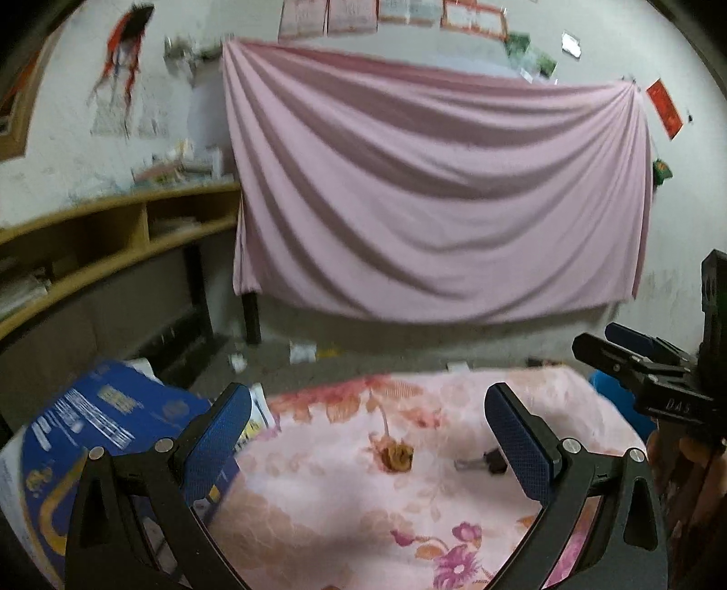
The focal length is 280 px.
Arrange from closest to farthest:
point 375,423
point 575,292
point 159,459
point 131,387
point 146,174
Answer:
point 159,459 < point 131,387 < point 375,423 < point 146,174 < point 575,292

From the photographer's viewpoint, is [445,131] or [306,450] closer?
[306,450]

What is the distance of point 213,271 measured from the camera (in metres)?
1.12

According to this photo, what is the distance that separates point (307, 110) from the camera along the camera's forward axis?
0.77 m

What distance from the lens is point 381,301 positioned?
979 millimetres

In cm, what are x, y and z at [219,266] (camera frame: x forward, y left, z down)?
(111.3, 63.9, -17.6)

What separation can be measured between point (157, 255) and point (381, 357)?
937 millimetres

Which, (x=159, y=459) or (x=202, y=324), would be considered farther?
(x=202, y=324)

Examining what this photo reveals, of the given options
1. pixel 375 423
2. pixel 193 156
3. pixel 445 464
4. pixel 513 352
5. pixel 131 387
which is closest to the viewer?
pixel 131 387

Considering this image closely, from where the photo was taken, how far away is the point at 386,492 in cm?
16.7

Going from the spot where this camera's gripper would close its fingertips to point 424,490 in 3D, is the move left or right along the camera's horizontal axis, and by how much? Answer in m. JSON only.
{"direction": "right", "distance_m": 0.044}

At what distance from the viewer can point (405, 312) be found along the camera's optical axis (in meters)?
0.99

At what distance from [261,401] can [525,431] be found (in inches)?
8.72

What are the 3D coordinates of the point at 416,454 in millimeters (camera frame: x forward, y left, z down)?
(205, -43, 123)

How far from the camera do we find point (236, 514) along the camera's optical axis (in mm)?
132

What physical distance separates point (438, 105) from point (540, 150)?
1.367 ft

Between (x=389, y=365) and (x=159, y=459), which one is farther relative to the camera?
(x=389, y=365)

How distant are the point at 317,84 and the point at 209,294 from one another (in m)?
1.01

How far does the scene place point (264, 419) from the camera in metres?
0.22

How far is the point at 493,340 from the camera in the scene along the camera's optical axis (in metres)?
1.15

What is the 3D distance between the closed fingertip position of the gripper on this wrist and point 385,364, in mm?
1038

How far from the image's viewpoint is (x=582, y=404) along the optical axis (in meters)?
0.24

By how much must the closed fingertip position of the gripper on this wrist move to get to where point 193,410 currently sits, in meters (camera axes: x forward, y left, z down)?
(0.001, 0.098, 0.025)

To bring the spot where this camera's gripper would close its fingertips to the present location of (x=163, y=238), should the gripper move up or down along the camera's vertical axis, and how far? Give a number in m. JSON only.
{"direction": "up", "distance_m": 0.216}

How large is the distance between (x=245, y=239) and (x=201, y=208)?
0.21 m

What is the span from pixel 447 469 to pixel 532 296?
98.5 cm

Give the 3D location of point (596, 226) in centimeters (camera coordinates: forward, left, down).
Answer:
(81.9, -95.4, -33.0)
